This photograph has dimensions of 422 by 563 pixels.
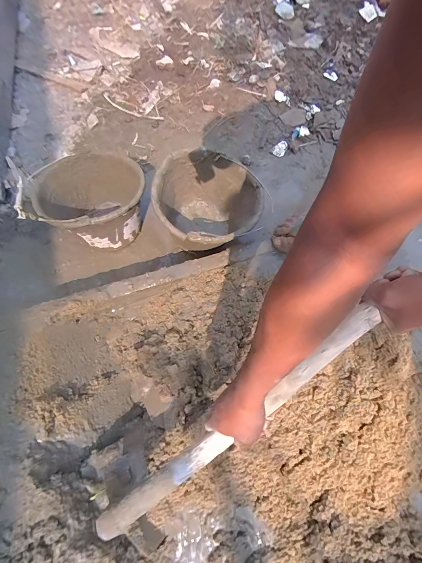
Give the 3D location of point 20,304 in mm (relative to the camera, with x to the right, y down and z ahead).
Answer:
(-578, 69, 897)

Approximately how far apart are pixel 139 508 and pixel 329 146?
125.6cm

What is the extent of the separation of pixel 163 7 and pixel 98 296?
1.46 metres

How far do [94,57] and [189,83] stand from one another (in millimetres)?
403

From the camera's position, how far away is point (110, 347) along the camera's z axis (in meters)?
0.84

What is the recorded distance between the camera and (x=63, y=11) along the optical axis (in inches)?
53.14

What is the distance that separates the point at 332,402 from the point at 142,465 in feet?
1.45

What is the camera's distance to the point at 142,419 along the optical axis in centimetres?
74.0

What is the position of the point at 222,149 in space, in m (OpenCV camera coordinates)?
(0.044, -0.498, 1.115)

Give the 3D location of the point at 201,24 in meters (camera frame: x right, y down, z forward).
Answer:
(-0.043, -1.188, 1.366)

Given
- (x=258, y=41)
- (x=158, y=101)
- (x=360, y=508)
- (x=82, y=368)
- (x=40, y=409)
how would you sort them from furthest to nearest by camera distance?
(x=258, y=41) → (x=158, y=101) → (x=82, y=368) → (x=40, y=409) → (x=360, y=508)

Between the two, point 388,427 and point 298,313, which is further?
point 388,427

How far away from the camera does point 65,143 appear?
1109mm

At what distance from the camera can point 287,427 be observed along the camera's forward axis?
625 millimetres

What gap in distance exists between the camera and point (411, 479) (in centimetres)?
63.5

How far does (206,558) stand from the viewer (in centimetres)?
59.1

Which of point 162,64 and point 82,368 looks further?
point 162,64

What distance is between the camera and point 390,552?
57.8 cm

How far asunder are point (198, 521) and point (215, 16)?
190.0cm

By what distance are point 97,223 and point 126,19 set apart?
46.21 inches

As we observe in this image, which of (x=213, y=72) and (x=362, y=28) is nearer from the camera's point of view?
(x=213, y=72)

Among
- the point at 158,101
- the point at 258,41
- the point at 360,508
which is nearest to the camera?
the point at 360,508

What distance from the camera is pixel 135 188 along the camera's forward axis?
1.01 meters
